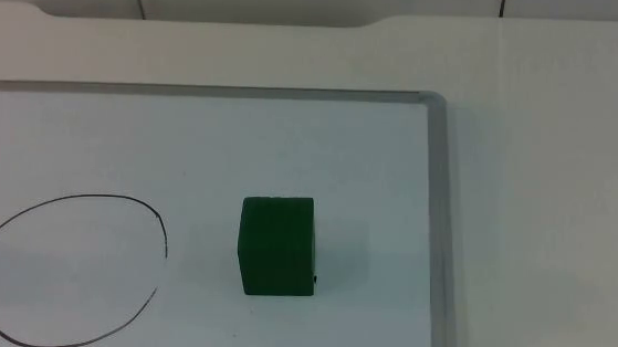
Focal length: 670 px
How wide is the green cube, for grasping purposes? 4.9 cm.
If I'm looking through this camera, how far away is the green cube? 43.4 cm.
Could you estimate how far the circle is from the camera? 54.2 cm.
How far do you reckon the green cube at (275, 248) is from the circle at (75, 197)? 20.4 cm.
